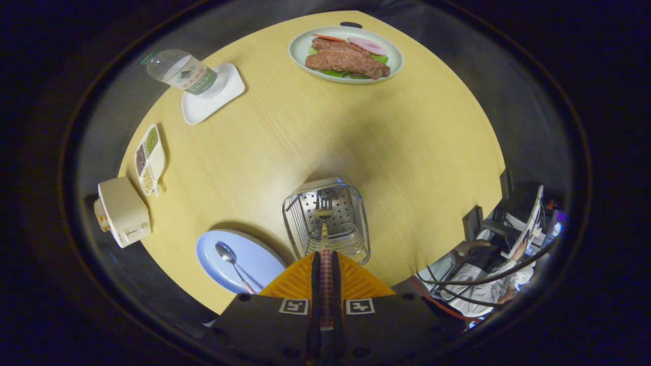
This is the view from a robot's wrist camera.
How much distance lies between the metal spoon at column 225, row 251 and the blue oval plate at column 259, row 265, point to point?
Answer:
around 2.9 inches
